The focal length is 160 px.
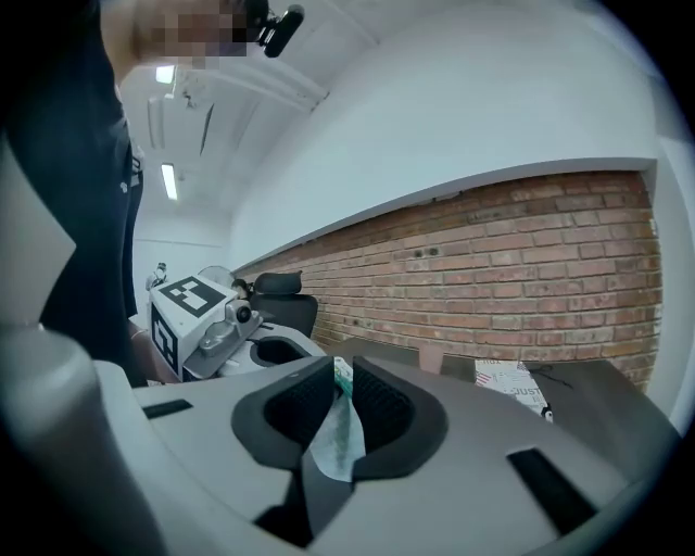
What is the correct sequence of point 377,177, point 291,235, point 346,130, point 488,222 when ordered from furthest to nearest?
1. point 291,235
2. point 346,130
3. point 377,177
4. point 488,222

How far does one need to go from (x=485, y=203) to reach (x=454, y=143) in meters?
0.264

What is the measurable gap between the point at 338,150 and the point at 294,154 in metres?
0.734

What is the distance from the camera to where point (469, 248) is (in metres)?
0.561

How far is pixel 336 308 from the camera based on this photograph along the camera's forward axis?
3.574 feet

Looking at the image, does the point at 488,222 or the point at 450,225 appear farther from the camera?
the point at 450,225

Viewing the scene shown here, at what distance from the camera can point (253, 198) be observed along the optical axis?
225.2 cm

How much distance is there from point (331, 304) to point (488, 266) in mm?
917

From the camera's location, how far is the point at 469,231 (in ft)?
1.836

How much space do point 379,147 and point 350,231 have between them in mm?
510

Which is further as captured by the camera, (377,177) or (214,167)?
(214,167)

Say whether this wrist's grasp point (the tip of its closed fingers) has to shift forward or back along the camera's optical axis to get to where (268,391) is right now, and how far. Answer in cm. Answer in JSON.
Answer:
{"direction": "back", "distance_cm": 4.9}

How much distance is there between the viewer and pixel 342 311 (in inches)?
41.11

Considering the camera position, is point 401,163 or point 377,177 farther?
point 377,177

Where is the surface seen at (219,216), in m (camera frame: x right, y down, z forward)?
(-3.189, -1.489, 3.388)

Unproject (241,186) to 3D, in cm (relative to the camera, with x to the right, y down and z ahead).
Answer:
(-211.6, -180.7, 272.9)

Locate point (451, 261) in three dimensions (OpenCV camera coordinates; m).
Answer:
(0.437, -0.061, 0.615)

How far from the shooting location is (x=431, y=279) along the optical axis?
2.204ft

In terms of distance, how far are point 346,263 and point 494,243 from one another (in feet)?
2.551

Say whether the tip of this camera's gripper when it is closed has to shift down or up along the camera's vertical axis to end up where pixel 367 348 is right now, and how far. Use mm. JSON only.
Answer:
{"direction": "down", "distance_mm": 311}

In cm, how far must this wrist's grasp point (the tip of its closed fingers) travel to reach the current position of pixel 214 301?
13.9

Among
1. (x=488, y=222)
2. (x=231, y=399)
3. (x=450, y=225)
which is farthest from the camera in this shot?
(x=450, y=225)

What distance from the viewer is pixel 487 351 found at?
1.612ft

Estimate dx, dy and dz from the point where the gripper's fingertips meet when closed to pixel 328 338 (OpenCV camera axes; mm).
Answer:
(-124, 402, 1034)

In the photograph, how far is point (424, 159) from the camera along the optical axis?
54.5 centimetres

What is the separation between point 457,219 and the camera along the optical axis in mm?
590

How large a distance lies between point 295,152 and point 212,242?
11.792 ft
